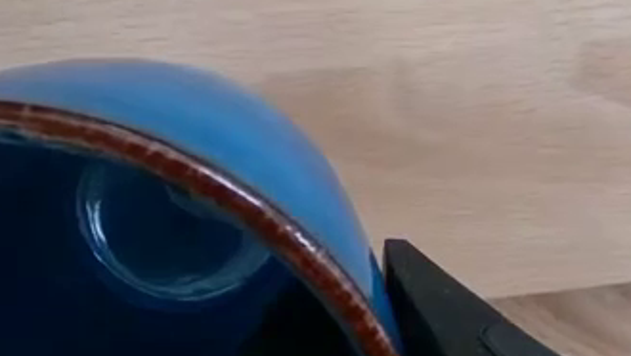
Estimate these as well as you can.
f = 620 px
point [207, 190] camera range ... 6.3 cm
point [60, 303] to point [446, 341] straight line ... 9.5 cm
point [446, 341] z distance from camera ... 6.9 cm
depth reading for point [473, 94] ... 17.6 cm
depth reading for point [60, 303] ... 13.3 cm
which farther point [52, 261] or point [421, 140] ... point [421, 140]
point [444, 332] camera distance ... 7.2 cm
